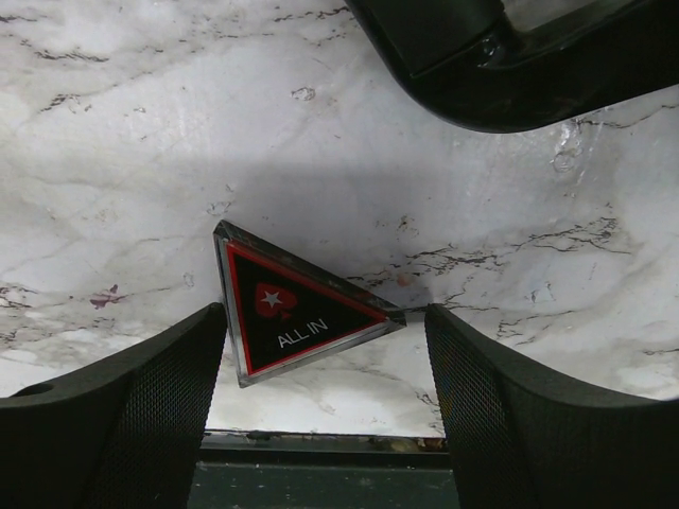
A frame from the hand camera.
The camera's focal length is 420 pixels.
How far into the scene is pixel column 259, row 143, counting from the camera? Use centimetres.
11.7 cm, roughly.
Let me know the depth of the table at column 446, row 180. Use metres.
Around 0.123 m.
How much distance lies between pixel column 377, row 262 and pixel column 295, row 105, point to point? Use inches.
approx 2.2 in
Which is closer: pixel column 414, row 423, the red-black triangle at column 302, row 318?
The red-black triangle at column 302, row 318 is the nearer one.
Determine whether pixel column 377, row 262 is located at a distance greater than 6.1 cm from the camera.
yep
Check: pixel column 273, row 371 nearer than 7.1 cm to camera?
nope
